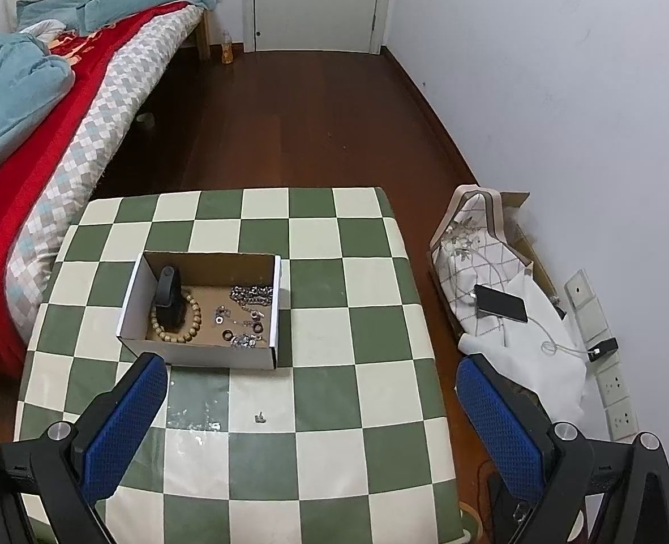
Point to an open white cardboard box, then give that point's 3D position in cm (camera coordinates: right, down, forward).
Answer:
[201,313], at (-16.8, 5.5, 42.0)

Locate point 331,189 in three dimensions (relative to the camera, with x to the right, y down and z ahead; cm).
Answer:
(-0.5, -13.7, 57.4)

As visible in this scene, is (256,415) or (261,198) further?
(261,198)

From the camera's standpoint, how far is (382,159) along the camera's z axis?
4.405 feet

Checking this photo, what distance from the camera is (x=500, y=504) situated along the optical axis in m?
0.645

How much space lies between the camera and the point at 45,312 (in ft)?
1.247

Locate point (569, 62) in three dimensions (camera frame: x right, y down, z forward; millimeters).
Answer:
(626, -528, 630)

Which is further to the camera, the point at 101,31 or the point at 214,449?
the point at 101,31

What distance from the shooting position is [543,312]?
751mm

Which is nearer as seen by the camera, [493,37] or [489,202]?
[489,202]

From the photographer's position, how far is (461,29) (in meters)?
1.085

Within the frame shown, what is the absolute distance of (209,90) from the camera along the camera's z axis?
1.572 meters

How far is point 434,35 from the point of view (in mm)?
1315

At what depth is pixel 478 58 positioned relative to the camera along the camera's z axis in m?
1.037

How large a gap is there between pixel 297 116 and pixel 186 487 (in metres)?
1.498

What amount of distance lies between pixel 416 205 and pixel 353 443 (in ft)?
3.279

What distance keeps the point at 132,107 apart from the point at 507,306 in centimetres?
109.7

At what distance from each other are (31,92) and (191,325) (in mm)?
756
